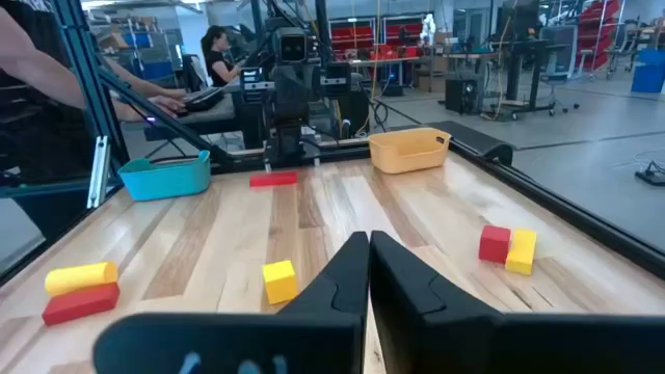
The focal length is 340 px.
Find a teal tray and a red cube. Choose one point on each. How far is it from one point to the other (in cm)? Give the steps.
Teal tray: at (156, 181), depth ≈ 60.4 cm
Red cube: at (495, 237), depth ≈ 37.7 cm
Gap across the image ≈ 50.7 cm
Depth gap = 60.4 − 37.7 = 22.7 cm
Total distance = √(gap across the image² + depth gap²) = √(50.7² + 22.7²) = 55.5 cm
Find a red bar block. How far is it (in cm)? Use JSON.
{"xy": [273, 178], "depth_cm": 65.8}
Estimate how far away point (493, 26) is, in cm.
439.9
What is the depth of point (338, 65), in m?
0.587
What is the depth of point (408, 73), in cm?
502.3
